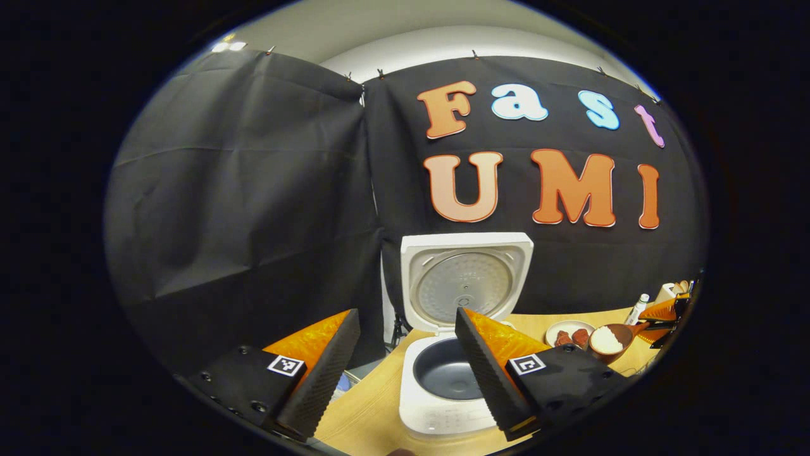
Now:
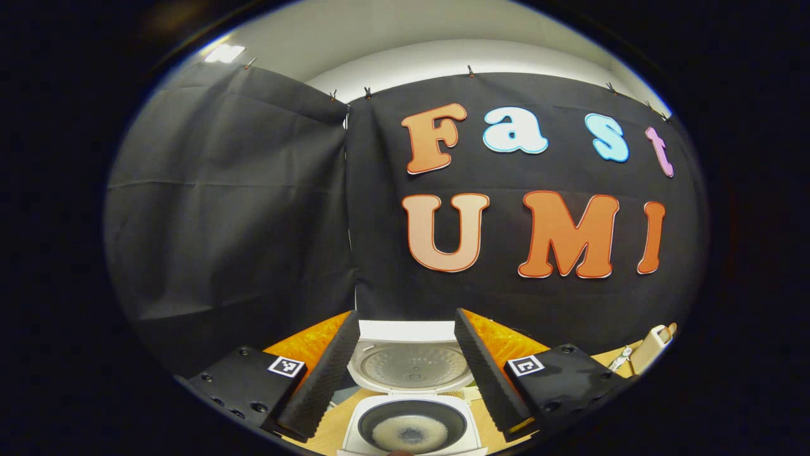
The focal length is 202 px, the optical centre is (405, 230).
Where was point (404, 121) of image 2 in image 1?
[419, 96]
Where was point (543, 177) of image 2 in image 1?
[546, 138]
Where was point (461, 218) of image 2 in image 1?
[479, 173]
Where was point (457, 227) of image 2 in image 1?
[475, 180]
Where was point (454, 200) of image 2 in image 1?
[472, 158]
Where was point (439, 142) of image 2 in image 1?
[454, 112]
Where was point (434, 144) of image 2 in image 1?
[449, 114]
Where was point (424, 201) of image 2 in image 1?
[444, 160]
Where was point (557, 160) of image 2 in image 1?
[557, 126]
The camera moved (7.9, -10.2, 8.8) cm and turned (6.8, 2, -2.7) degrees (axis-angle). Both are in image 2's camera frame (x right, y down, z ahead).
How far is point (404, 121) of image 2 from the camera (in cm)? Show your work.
In image 1: (419, 96)
Lens distortion: too large to triangulate
Depth by eye: about 80.1 cm
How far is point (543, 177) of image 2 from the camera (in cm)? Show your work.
In image 1: (546, 138)
Lens distortion: too large to triangulate
Depth by eye: about 52.2 cm
